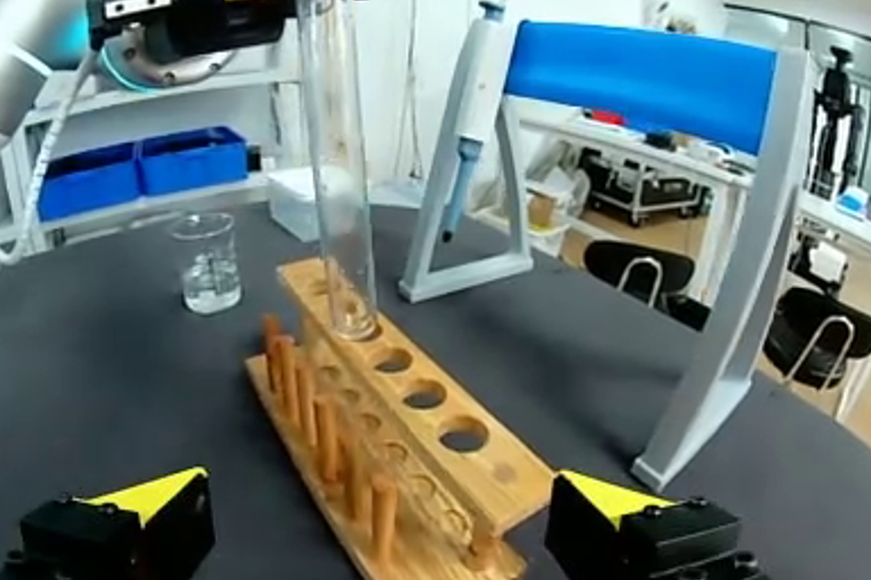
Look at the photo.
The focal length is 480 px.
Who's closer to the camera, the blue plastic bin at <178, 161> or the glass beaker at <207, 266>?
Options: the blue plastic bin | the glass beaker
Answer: the glass beaker
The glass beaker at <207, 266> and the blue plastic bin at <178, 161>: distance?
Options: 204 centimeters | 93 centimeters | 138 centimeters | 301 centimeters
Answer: 138 centimeters
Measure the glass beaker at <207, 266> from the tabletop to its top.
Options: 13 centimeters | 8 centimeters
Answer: 8 centimeters
